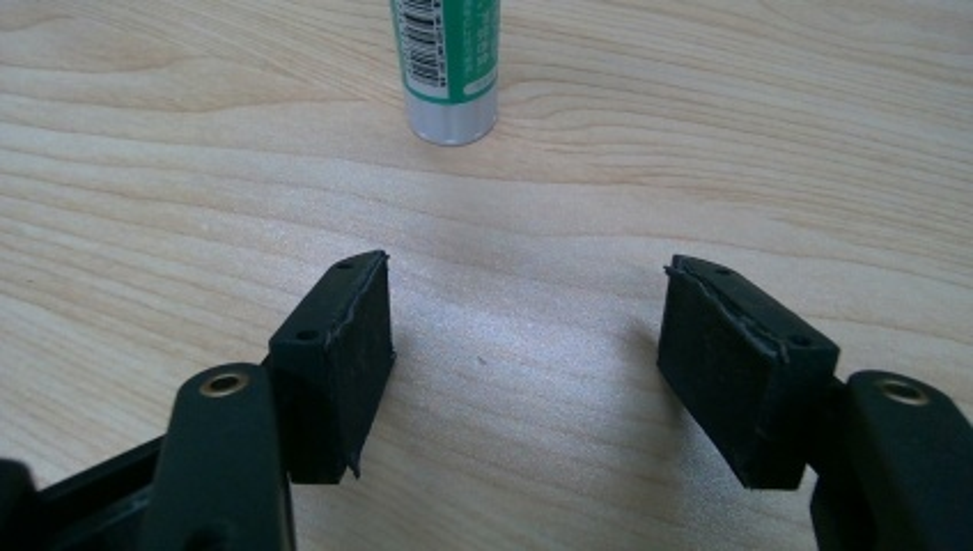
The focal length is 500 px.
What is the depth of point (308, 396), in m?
0.066
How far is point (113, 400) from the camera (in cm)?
10.2
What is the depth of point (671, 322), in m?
0.089
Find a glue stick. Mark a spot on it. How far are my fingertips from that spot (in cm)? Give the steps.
Where the fingertips would meet: pixel (525, 304), depth ≈ 11.2 cm
Glue stick: pixel (448, 28), depth ≈ 10.8 cm
Forward = object depth − fingertip depth = 10.8 − 11.2 = -0.4 cm
Right of the fingertips ≈ -1.7 cm
Down from the fingertips ≈ -6.0 cm
Straight-line distance = √(forward² + right² + down²) = √((-0.4)² + (-1.7)² + (-6.0)²) = 6.2 cm
